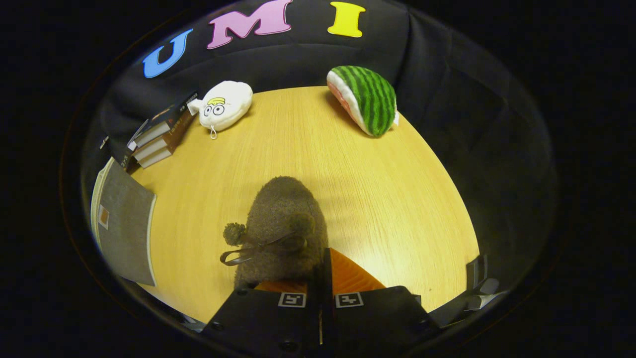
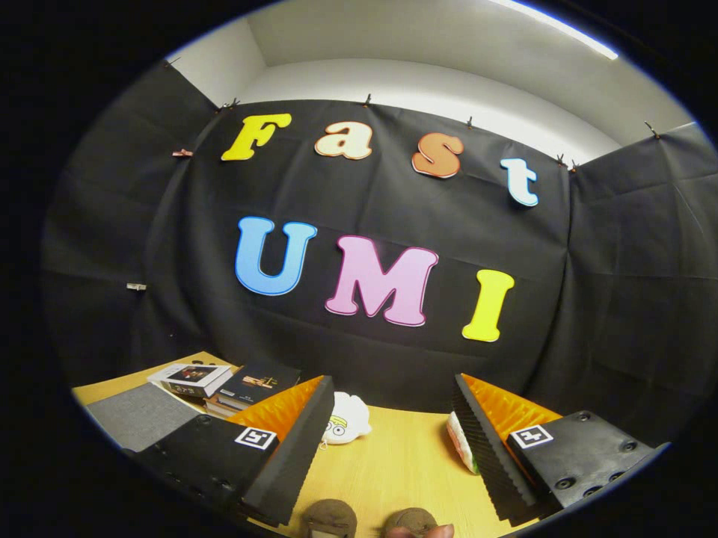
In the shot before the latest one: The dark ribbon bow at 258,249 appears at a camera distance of 11.3 centimeters.
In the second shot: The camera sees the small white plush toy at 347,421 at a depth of 47.8 centimeters.
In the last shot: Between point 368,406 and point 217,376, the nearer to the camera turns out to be point 217,376.
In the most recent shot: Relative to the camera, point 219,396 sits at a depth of 44.2 centimeters.
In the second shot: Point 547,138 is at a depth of 100.5 centimeters.
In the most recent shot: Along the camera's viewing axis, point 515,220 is 88.1 centimeters out.
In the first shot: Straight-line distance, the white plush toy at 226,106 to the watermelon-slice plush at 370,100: 34.4 centimeters.
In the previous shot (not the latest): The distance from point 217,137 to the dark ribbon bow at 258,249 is 37.7 centimeters.
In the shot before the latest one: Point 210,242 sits 20.0 centimeters from the camera.
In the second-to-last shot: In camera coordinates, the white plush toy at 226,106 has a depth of 31.1 centimeters.
